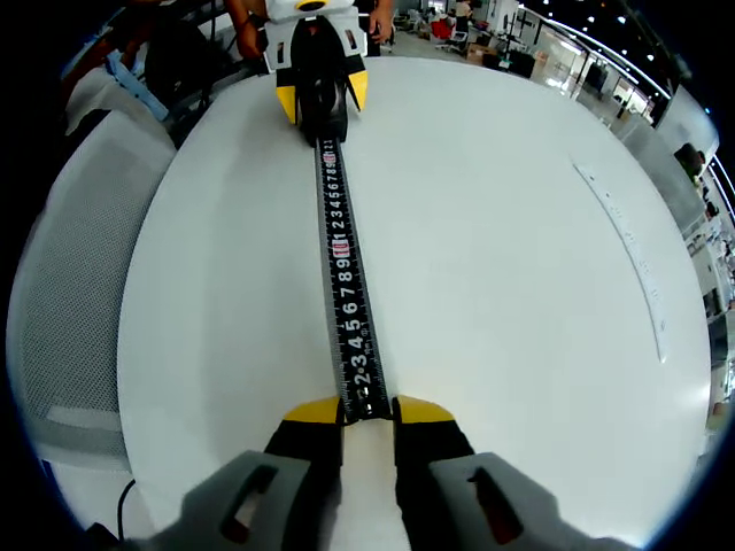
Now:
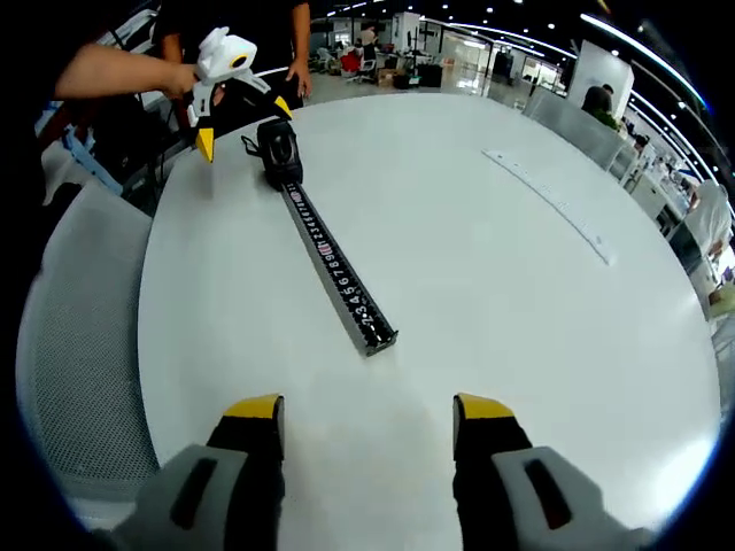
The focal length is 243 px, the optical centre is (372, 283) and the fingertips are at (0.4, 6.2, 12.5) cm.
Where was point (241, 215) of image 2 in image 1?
[267, 167]
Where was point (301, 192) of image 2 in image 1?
[338, 154]
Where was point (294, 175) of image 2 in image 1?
[336, 129]
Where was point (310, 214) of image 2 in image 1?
[339, 188]
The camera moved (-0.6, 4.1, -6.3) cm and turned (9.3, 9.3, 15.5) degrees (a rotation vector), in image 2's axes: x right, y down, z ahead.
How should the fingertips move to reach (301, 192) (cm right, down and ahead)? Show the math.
Match in image 1: (338, 154)
Lens distortion: significant, but it mostly cancels in the depth
Without the rotation = (338, 154) rotated by (-9.3, -9.3, -15.5) degrees = (273, 214)
Parallax in x = 273 - 301 = -28 px
Pixels from centre = 273 - 372 = -99 px
Depth = (focal length * move right - pixels from centre * move ahead) / parallax = (243 * (-0.6) - (-99) * (-6.3)) / (-28) = (-145.8 - 623.7) / (-28) = -769.5 / (-28) = 27.5 cm
Right of the camera: about -8.7 cm
Down from the camera: about -11.3 cm
From the fingertips = (right, down, depth) - fingertips = (-8.7, -11.3, 27.5) - (0.4, 6.2, 12.5) = (-9.1, -17.5, 15.0) cm
Between the fingers? no
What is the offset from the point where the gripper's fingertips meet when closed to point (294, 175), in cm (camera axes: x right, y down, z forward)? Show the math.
Match in image 1: (336, 129)
Lens distortion: significant, but it mostly cancels in the depth
Without the rotation = (336, 129) rotated by (-9.3, -9.3, -15.5) degrees = (265, 193)
Parallax in x = 265 - 294 = -29 px
Pixels from centre = 265 - 372 = -107 px
Depth = (focal length * move right - pixels from centre * move ahead) / parallax = (243 * (-0.6) - (-107) * (-6.3)) / (-29) = (-145.8 - 674.1) / (-29) = -819.9 / (-29) = 28.3 cm
Right of the camera: about -10.1 cm
Down from the camera: about -14.2 cm
From the fingertips = (right, down, depth) - fingertips = (-10.1, -14.2, 28.3) - (0.4, 6.2, 12.5) = (-10.5, -20.4, 15.8) cm
Between the fingers? no
